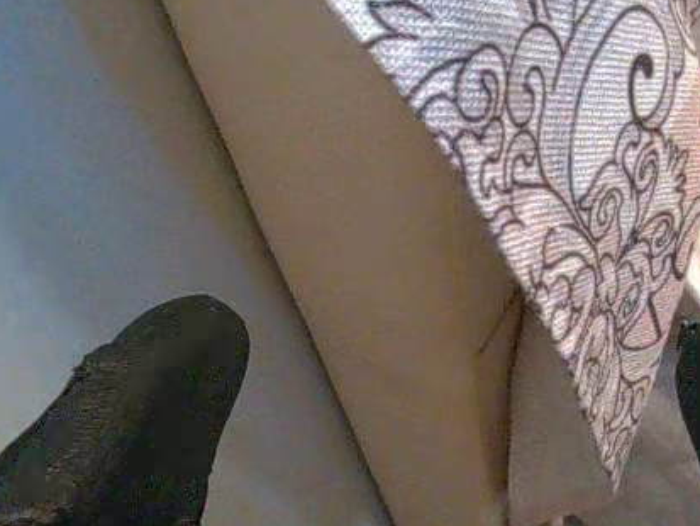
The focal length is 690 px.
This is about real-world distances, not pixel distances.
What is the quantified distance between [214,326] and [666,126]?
0.513 ft

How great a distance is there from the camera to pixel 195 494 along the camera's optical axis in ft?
0.272

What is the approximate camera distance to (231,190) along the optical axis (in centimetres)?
38.3

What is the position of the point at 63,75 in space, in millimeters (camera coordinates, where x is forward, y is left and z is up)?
(291, 115, 75)

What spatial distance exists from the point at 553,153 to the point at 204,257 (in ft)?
0.840

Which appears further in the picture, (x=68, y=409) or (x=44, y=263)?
(x=44, y=263)

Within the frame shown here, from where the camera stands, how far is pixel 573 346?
17.2 cm

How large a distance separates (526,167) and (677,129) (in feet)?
0.254

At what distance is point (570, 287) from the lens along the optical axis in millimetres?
168

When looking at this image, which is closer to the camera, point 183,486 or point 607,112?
point 183,486

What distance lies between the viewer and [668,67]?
7.52 inches

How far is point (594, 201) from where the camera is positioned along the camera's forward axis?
17.5cm

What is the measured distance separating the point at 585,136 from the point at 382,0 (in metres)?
0.073

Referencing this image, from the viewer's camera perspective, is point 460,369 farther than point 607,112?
Yes

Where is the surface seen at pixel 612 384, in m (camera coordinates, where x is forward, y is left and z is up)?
(0.201, -0.078, -0.036)

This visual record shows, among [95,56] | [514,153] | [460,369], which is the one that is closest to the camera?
[514,153]

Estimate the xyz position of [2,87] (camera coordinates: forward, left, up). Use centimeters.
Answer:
(27.4, 13.0, 6.6)

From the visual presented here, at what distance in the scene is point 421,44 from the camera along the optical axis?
4.88 inches

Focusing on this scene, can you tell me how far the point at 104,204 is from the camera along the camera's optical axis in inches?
12.71

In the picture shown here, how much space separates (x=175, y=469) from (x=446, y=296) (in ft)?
0.846

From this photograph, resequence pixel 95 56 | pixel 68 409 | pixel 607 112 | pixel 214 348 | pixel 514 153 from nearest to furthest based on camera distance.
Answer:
pixel 68 409 → pixel 214 348 → pixel 514 153 → pixel 607 112 → pixel 95 56

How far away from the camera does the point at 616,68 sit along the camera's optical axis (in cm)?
17.3

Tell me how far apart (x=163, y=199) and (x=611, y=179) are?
23.2 cm
